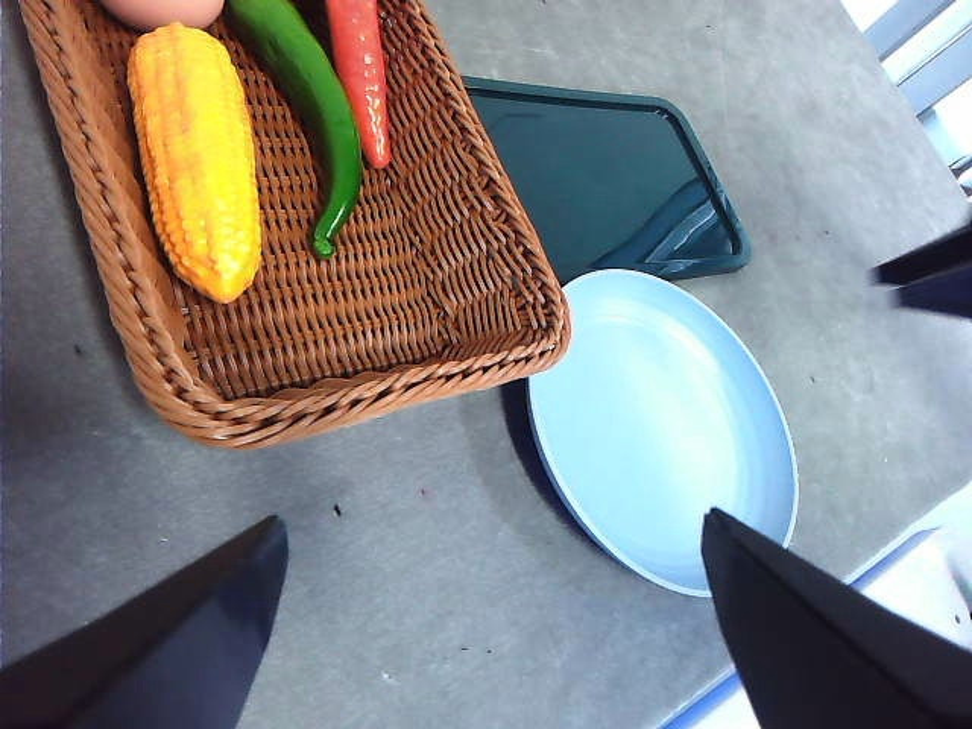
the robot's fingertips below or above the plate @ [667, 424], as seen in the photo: below
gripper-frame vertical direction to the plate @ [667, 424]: down
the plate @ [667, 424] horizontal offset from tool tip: right 10.6 centimetres
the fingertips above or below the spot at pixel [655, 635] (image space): above
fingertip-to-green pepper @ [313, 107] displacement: left 9.6 centimetres, up 7.1 centimetres and forward 27.7 centimetres
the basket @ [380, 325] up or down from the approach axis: down
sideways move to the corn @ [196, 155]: left 12.4 centimetres
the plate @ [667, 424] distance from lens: 43.4 centimetres
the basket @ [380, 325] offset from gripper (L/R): left 6.0 centimetres
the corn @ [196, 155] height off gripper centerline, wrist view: up 5.2 centimetres
